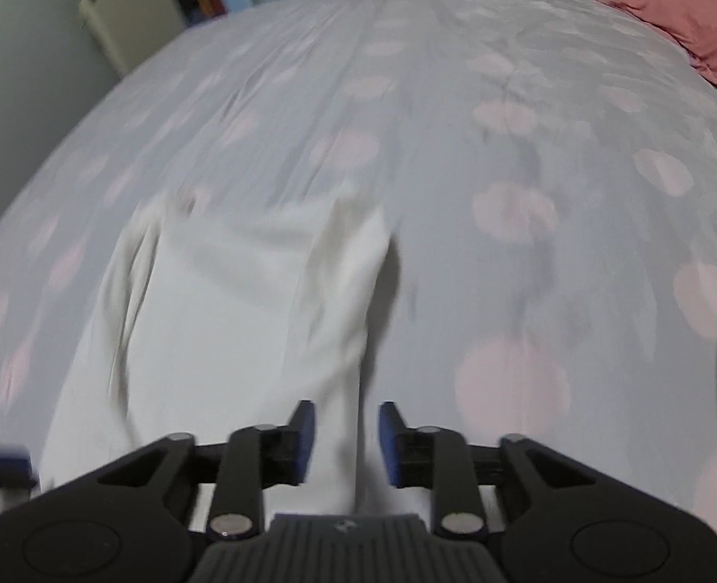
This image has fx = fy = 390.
is the point at (245, 137) nearer to camera compared to the point at (379, 19)
Format: JSON
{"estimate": true}

For my depth test, please say which of the point at (608, 57) and the point at (389, 141) is the farther object. Format: JSON
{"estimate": "point at (608, 57)"}

Please compute the straight-line distance between the point at (245, 137) and the point at (208, 230). Use mm. Format: JSON
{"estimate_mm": 166}

hey which is further back, the point at (208, 230) or the point at (22, 245)
Format: JSON
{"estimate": "point at (22, 245)"}

